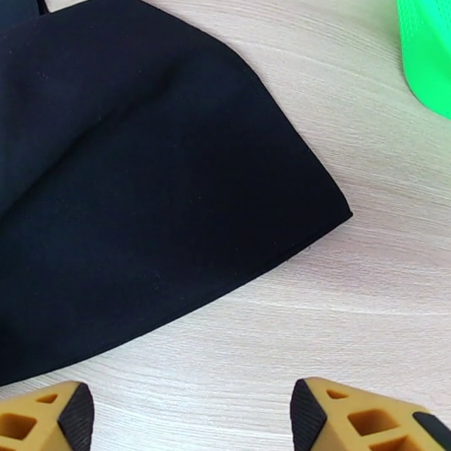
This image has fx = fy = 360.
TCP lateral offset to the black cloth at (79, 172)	left 7.2 cm
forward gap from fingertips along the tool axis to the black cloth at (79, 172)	16.1 cm
